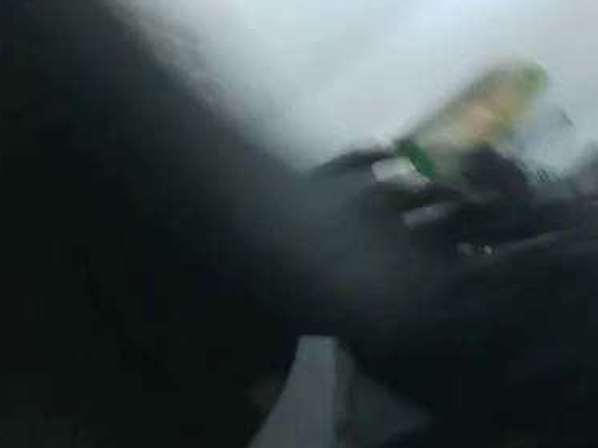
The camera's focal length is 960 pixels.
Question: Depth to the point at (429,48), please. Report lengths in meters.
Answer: Roughly 1.320 m

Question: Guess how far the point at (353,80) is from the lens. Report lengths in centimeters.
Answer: Roughly 128.9 cm

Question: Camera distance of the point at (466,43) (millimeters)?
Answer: Roughly 1361 mm

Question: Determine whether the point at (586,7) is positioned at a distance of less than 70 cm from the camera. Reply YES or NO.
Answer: NO

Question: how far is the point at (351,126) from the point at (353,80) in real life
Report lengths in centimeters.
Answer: Roughly 12.3 cm

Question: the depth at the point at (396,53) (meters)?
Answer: Roughly 1.289 m

